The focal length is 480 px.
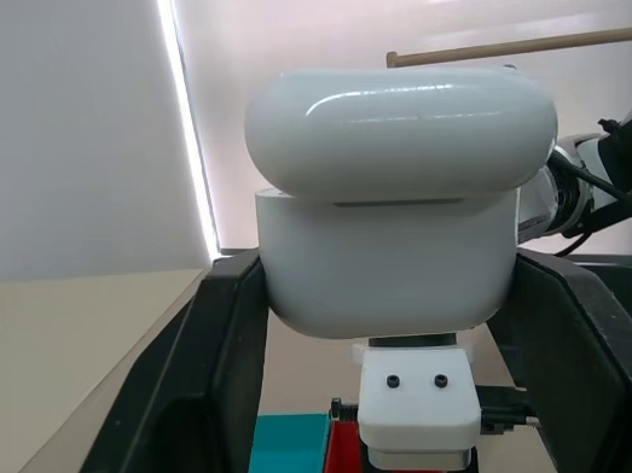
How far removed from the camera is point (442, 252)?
0.087 meters

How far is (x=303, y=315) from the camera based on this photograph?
0.094m

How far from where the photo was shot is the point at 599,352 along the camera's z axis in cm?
6.2

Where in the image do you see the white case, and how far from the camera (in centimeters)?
(390, 208), 8.5 centimeters

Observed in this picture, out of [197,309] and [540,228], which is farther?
[540,228]

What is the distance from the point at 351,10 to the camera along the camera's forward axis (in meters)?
0.901

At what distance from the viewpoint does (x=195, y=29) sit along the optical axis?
38.98 inches

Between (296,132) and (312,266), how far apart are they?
2.9 centimetres

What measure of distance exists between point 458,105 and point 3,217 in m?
0.995

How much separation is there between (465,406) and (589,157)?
216 millimetres

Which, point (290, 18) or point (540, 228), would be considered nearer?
point (540, 228)

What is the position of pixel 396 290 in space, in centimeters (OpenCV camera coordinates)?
(1.5, 1.0, 8.9)

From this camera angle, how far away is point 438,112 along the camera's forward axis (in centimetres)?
6.9

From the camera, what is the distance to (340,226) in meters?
0.086

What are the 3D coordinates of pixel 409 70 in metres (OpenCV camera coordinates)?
(0.014, -0.025, 0.072)

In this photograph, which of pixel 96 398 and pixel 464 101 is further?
pixel 96 398

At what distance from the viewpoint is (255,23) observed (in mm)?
956

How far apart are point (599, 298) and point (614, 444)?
0.021m
